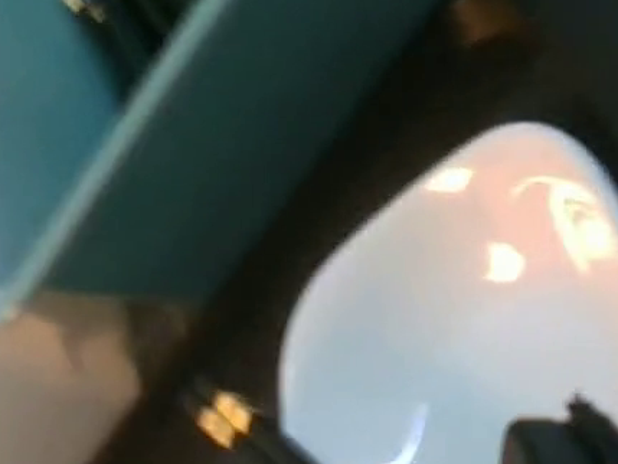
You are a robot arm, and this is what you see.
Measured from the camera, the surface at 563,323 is 31.0 cm away.
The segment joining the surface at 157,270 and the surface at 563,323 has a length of 18.5 cm.
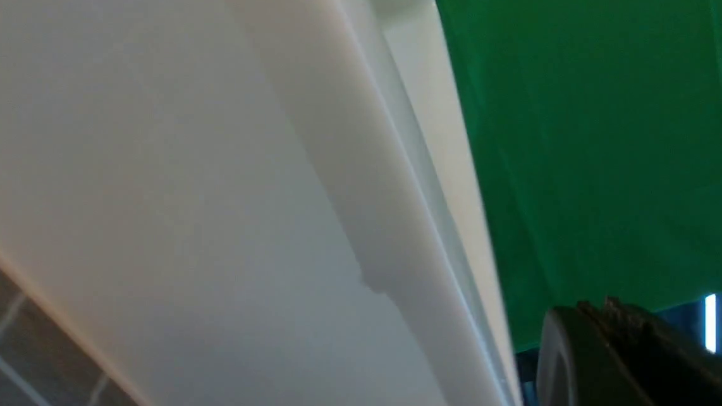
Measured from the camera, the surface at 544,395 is 11.6 cm away.
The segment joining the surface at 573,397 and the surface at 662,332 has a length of 2.4 cm.
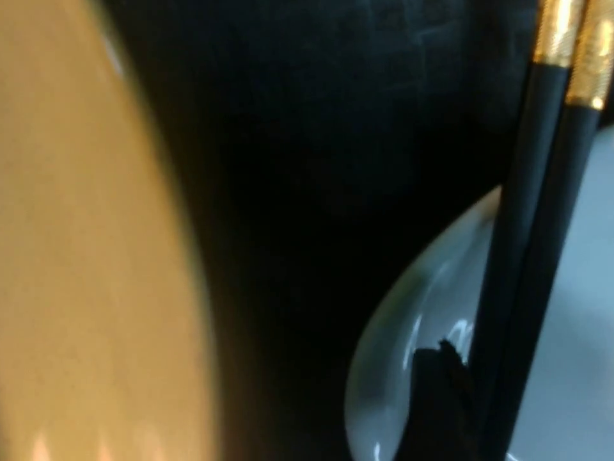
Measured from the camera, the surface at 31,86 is 14.4 cm away.
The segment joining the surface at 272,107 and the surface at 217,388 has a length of 7.8 cm.
